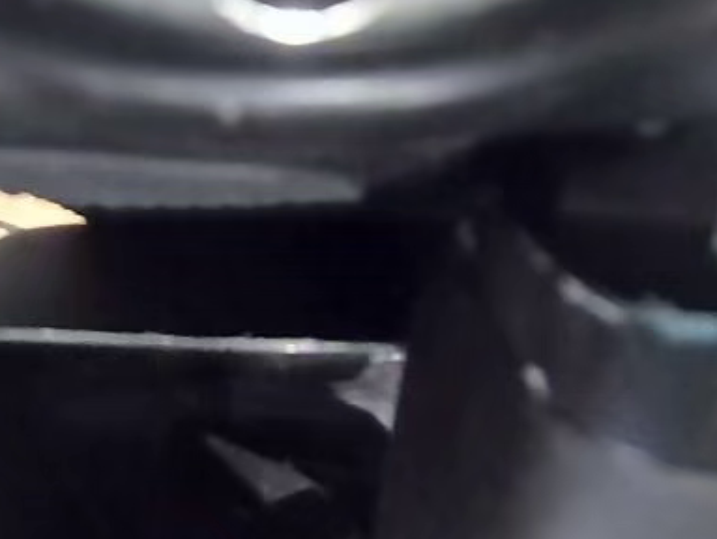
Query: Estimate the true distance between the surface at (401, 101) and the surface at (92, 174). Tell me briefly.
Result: Straight line: 0.032 m.
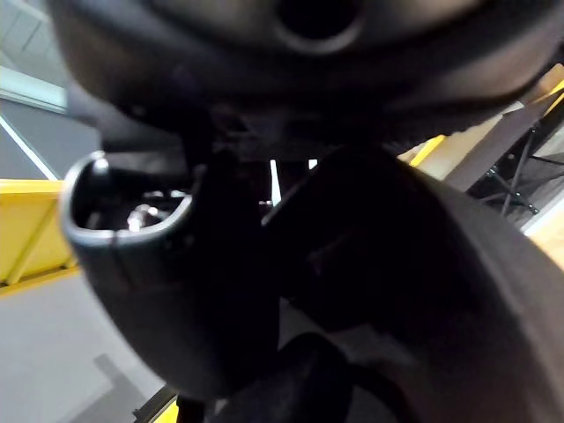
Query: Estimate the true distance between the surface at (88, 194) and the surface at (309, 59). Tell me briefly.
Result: Straight line: 0.057 m.
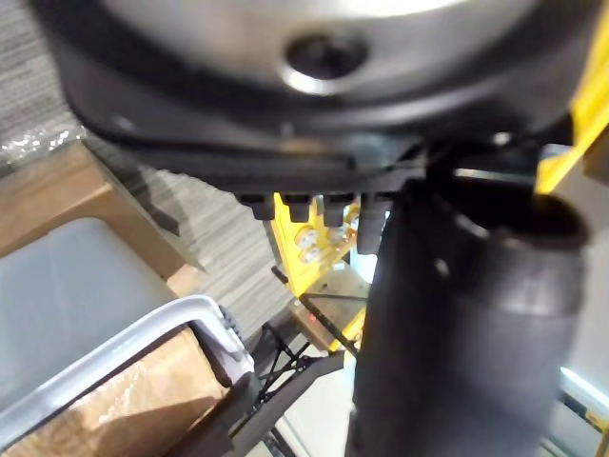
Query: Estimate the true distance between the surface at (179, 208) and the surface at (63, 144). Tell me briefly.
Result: Straight line: 0.364 m.
